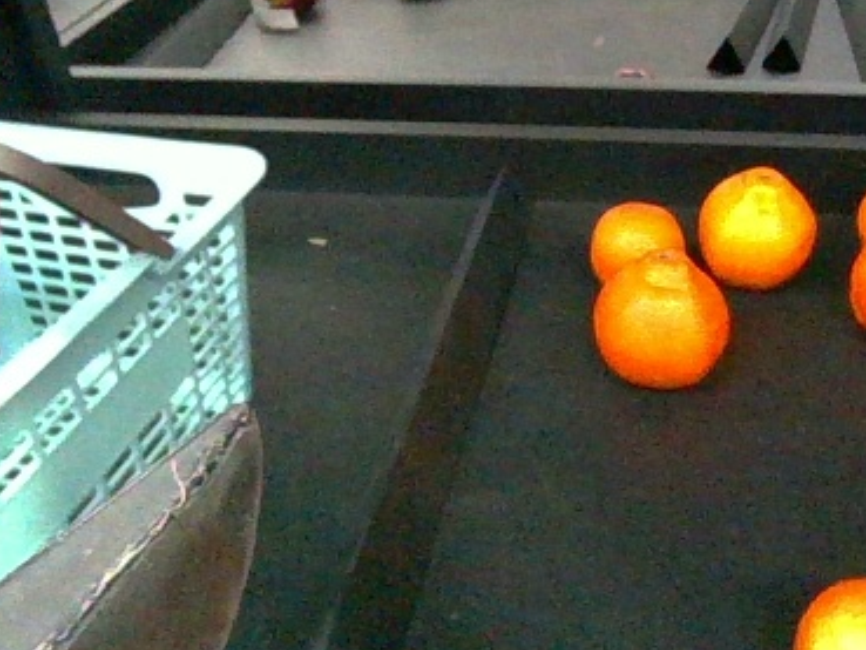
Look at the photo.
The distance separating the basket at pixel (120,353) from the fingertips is 17.4 in.
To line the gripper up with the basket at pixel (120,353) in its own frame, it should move 9.3 in left and 8.6 in down.
